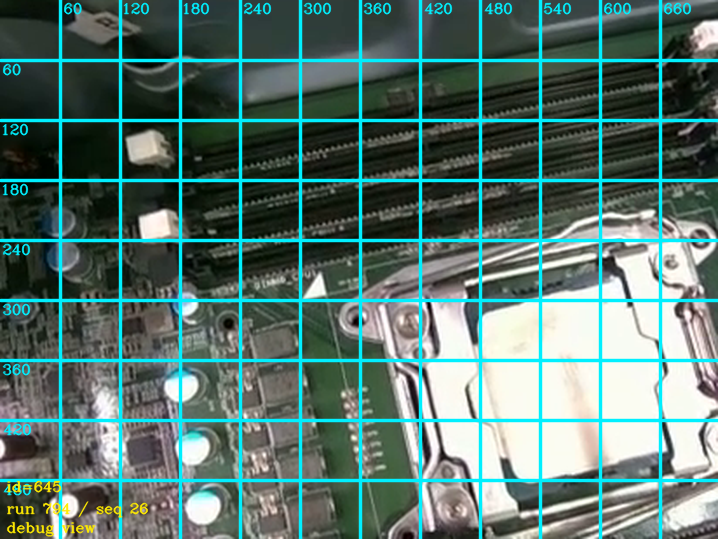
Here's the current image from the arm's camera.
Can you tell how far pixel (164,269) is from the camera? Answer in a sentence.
Its depth is about 163 mm.
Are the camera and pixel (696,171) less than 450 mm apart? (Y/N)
Y.
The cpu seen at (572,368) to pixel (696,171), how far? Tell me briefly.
Approximately 66 mm.
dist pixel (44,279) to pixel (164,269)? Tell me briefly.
Best guess: 40 mm.
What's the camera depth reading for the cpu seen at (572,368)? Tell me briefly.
About 166 mm from the camera.
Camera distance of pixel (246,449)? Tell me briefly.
Around 171 mm.
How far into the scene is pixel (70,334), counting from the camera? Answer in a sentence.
The camera is 178 mm from pixel (70,334).
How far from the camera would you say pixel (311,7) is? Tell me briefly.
161 mm.
